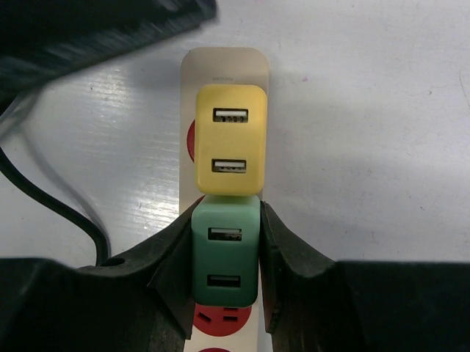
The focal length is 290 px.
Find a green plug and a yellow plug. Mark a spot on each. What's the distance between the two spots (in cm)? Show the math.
Green plug: at (225, 253), depth ≈ 9.9 cm
Yellow plug: at (231, 139), depth ≈ 9.4 cm
Offset across the image ≈ 3.8 cm
Depth offset = 9.9 − 9.4 = 0.5 cm
Straight-line distance = √(offset across the image² + depth offset²) = √(3.8² + 0.5²) = 3.8 cm
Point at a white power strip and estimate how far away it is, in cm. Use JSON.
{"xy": [226, 64], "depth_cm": 15.0}
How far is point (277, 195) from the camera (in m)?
0.174
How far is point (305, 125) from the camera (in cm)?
16.8
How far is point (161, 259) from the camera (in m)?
0.079
